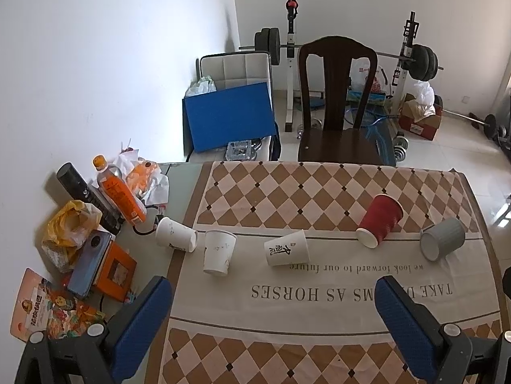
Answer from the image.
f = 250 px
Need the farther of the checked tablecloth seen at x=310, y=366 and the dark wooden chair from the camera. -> the dark wooden chair
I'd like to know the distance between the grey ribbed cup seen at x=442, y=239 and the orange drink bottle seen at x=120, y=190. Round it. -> ~30 in
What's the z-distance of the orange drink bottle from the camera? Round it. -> I'd say 20 in.
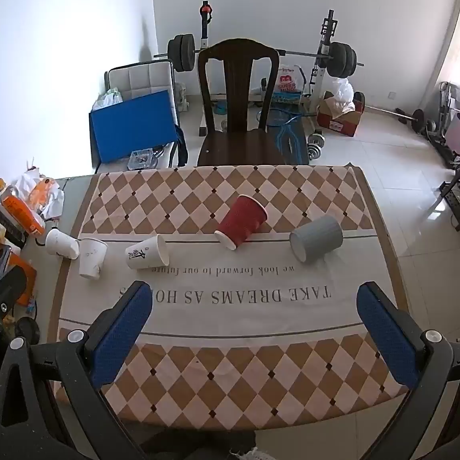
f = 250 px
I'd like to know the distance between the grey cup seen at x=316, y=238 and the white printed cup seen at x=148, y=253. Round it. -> ~14 in
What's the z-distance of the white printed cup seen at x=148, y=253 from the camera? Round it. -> I'd say 19 in.
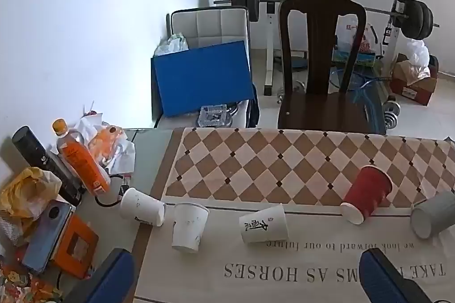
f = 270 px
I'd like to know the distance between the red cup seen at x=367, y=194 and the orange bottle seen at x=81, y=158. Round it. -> ~24 in
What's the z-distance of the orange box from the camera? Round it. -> I'd say 19 in.
